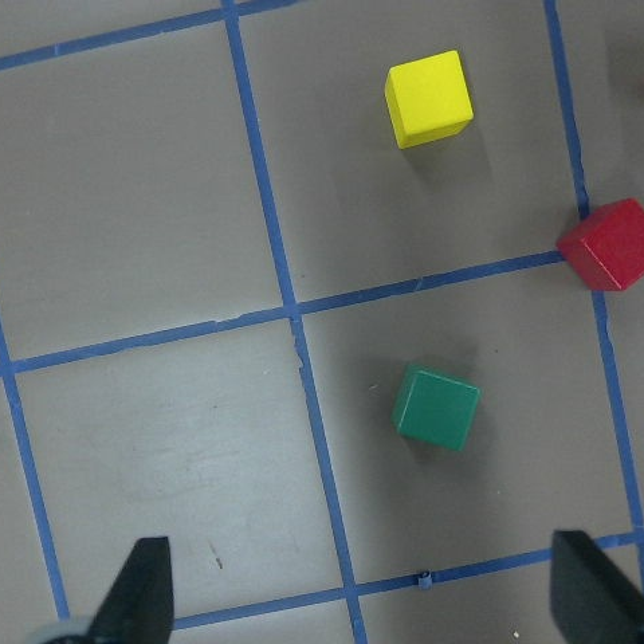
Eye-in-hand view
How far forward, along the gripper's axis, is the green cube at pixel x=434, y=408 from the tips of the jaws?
Roughly 0.291 m.

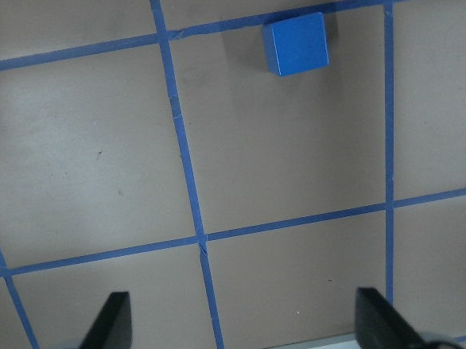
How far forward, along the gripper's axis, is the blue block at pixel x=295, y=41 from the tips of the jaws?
Roughly 0.204 m.

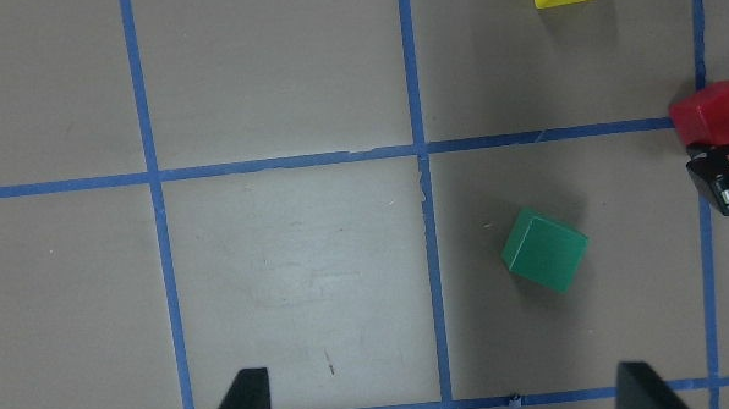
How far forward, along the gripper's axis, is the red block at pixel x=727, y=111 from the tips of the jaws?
Roughly 0.286 m.

